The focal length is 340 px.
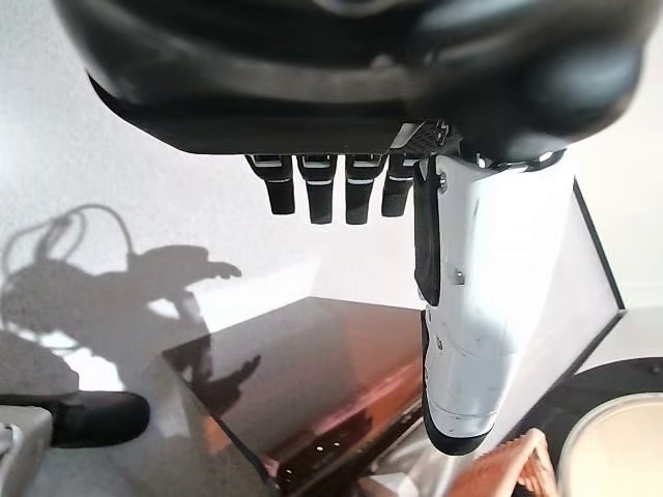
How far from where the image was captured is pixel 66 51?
48.4 cm

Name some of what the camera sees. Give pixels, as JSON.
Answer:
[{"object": "brown stand", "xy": [312, 374]}]

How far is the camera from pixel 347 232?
0.727m
